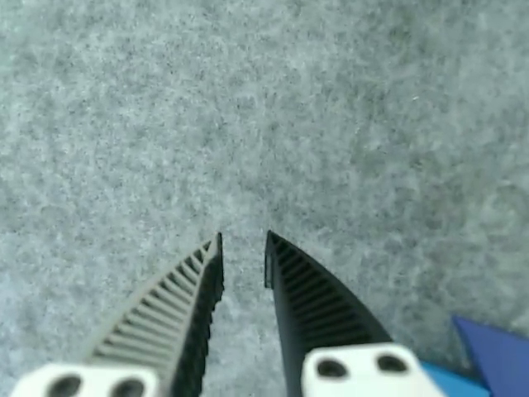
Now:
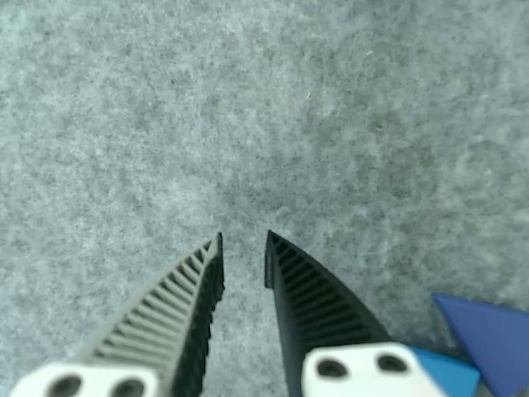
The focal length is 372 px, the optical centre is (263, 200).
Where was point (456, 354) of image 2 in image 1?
[469, 373]
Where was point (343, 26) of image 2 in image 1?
[394, 73]
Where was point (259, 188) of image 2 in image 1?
[305, 207]
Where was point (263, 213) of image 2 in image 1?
[306, 231]
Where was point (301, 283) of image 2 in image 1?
on the gripper
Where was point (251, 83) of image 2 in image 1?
[307, 115]
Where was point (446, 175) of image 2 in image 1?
[474, 212]
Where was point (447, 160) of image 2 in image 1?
[476, 198]
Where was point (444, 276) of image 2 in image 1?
[464, 302]
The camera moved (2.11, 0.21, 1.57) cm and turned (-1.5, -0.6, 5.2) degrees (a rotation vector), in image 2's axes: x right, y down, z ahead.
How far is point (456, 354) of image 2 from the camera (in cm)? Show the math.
Same point in image 1: (469, 373)
Lens distortion: small
Without the rotation = (469, 373) rotated by (1.5, 0.6, -5.2) degrees = (486, 343)
Disparity in x = 486 - 456 = 30 px
Pixels from centre = 486 - 263 = 223 px
Depth = (focal length · move right - pixels from centre · move ahead) / disparity = (372 · 2.11 - 223 · 1.57) / 30 = (784.92 - 350.11) / 30 = 434.81 / 30 = 14.5 cm
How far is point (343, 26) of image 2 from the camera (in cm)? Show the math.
Same point in image 1: (394, 73)
Lens distortion: small
Without the rotation = (394, 73) rotated by (1.5, 0.6, -5.2) degrees = (387, 50)
Disparity in x = 387 - 343 = 44 px
Pixels from centre = 387 - 263 = 124 px
Depth = (focal length · move right - pixels from centre · move ahead) / disparity = (372 · 2.11 - 124 · 1.57) / 44 = (784.92 - 194.68) / 44 = 590.24 / 44 = 13.4 cm
